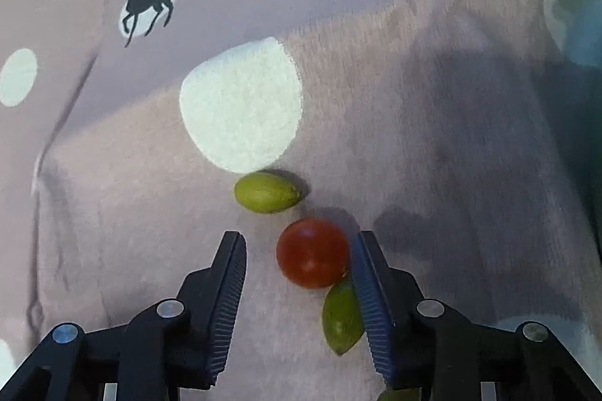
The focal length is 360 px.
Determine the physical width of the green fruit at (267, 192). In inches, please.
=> 0.7 in
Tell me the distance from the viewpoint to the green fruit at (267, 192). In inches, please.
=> 6.0 in
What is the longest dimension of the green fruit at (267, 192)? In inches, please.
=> 1.2 in
